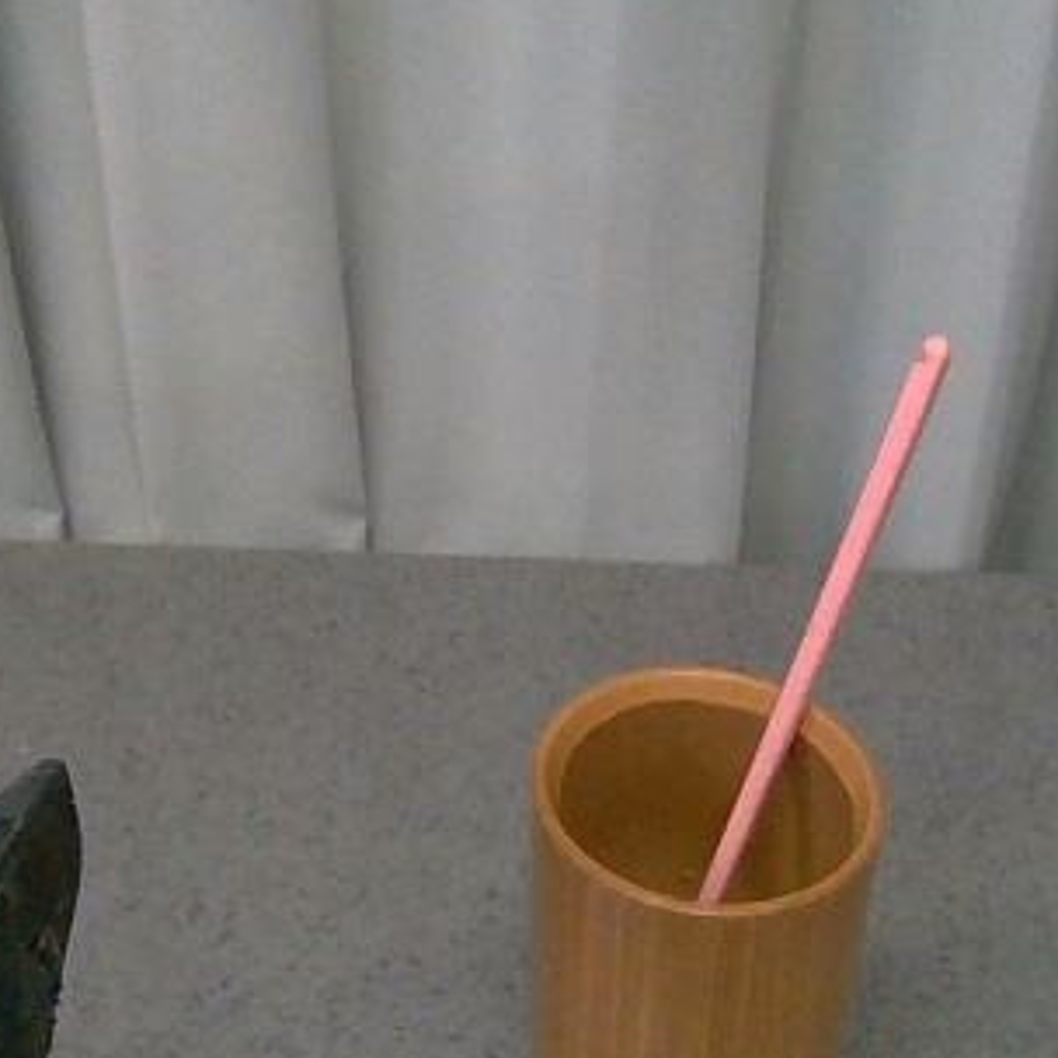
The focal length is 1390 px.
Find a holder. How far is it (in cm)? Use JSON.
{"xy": [704, 1028], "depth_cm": 31.0}
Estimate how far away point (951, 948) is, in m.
0.44
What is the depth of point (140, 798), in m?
0.50
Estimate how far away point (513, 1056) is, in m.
0.41
